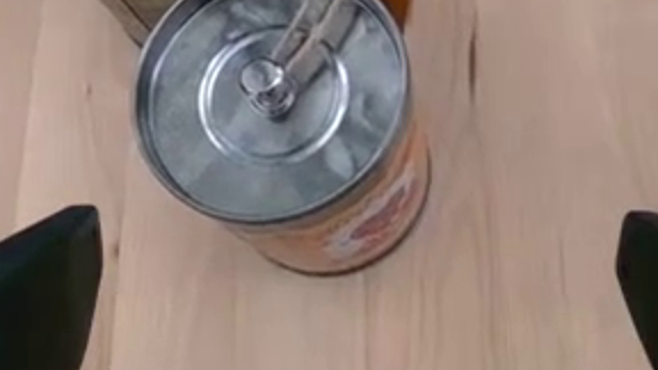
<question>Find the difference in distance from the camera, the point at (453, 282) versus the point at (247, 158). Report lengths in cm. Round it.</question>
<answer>7 centimeters</answer>
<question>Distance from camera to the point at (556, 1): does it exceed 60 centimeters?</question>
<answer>nope</answer>
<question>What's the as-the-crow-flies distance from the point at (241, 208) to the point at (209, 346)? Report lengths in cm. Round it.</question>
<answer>10 centimeters</answer>
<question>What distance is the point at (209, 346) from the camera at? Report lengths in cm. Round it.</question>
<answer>27 centimeters</answer>
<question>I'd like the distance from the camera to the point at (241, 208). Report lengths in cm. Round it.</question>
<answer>19 centimeters</answer>
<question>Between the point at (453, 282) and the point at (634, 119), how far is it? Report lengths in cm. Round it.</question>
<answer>9 centimeters</answer>
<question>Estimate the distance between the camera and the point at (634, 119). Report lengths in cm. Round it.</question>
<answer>26 centimeters</answer>
